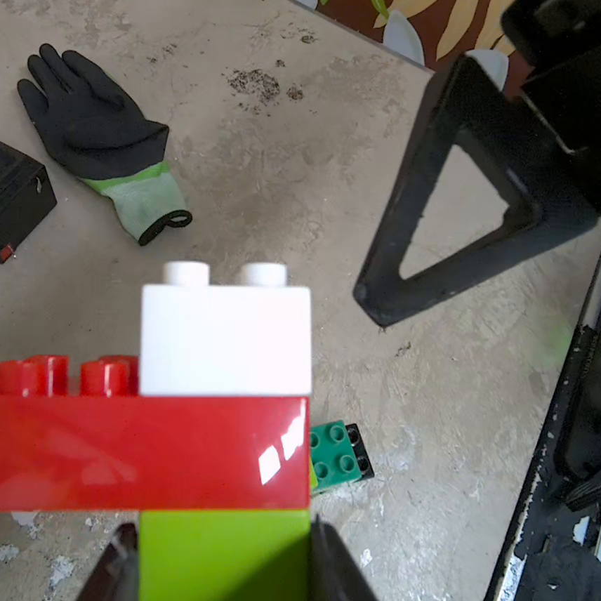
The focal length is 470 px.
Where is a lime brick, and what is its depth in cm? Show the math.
Location: (223, 562)
Opposite edges: (141, 570), (308, 569)
Size in the image = √((308 - 141)² + (570 - 569)²) = 167 px
Physical size ≈ 3.0 cm
Depth = focal length · physical size / size in the image = 470 · 3.0 / 167 = 8.4 cm
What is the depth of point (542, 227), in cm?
14.7
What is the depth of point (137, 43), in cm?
53.1
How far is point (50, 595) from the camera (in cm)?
27.5
